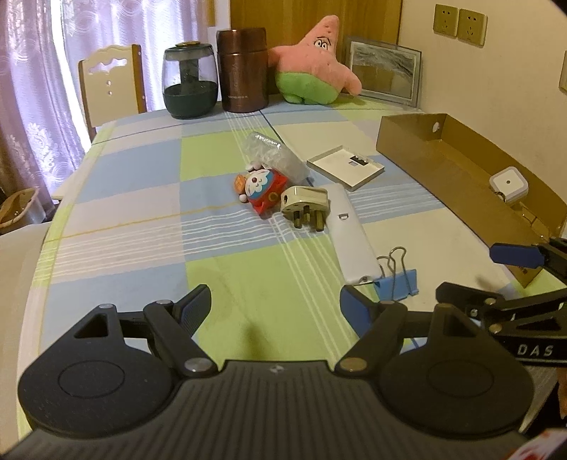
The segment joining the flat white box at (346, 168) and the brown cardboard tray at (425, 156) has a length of 12 cm.
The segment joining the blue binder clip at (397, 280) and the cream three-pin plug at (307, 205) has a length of 12 cm.
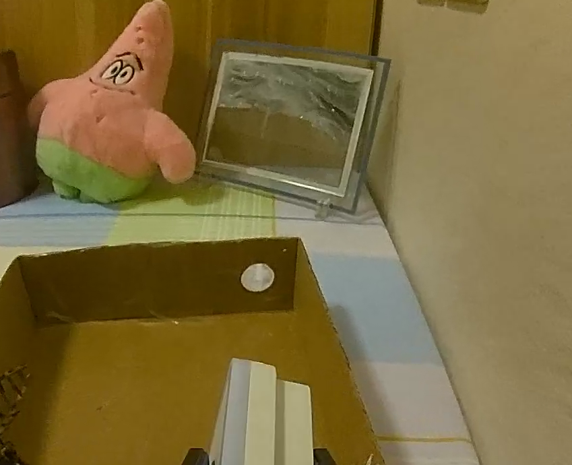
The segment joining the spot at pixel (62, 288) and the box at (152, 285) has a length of 7 cm.
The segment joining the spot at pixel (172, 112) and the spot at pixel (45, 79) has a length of 18 cm.
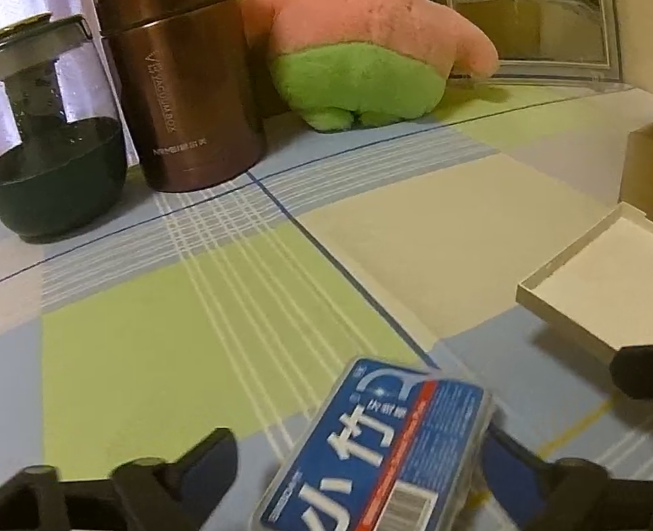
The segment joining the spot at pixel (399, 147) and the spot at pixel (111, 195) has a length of 23 cm.
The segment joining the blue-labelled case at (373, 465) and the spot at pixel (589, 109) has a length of 44 cm.
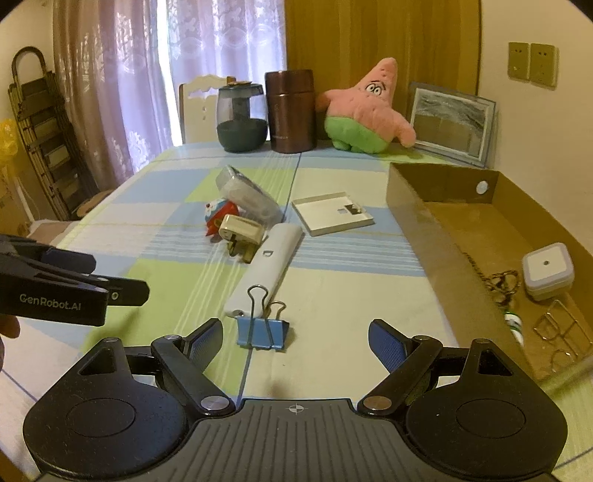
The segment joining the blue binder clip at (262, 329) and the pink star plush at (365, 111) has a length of 48 cm.
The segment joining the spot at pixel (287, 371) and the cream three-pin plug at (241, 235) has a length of 16 cm.
